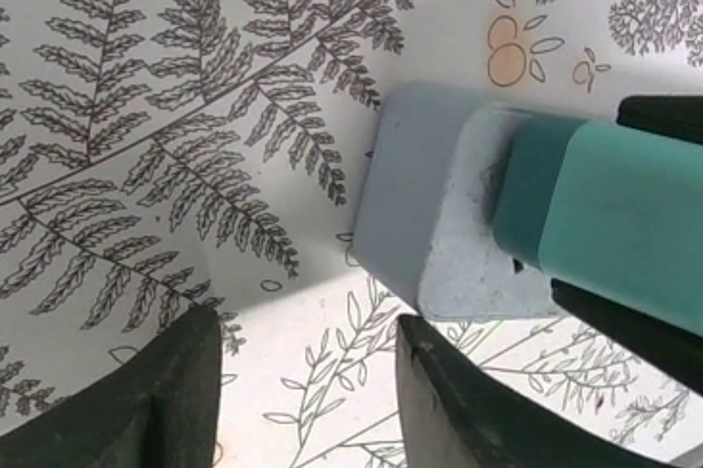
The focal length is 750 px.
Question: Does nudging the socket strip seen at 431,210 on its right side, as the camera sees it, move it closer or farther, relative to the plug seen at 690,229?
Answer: Farther

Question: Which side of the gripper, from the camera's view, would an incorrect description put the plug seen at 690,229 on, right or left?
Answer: Left

